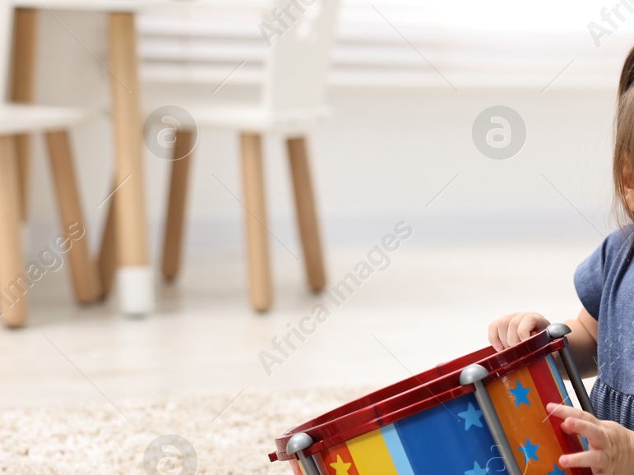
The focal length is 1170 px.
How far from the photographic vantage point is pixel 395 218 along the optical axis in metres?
2.92

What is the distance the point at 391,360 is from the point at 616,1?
5.31ft

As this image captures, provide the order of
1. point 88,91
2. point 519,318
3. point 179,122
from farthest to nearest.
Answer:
point 88,91, point 179,122, point 519,318

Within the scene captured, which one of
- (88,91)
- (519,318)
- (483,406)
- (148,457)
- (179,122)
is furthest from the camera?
(88,91)

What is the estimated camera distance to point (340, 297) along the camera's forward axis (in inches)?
86.4

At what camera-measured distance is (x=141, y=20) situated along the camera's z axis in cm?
261

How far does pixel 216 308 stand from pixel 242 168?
257 mm

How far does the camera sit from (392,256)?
2.71 m

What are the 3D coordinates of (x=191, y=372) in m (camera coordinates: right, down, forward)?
(-0.18, 0.19, 1.63)

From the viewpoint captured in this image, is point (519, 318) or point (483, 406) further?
point (519, 318)

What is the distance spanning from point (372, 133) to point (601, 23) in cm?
67

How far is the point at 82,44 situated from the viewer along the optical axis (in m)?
2.60

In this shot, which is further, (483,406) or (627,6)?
(627,6)

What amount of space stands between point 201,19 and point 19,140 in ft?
1.78

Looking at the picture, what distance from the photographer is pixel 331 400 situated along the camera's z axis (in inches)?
57.7

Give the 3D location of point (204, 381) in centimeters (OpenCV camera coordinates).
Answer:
(-15, 20, 158)

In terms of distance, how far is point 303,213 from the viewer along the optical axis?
221cm

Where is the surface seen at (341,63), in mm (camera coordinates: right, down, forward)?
(59, -415, 2812)

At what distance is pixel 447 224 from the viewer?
9.76ft

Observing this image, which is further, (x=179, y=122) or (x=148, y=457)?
(x=179, y=122)

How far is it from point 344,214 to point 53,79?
764 mm

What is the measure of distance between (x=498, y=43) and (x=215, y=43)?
28.8 inches

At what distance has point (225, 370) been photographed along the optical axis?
5.39ft
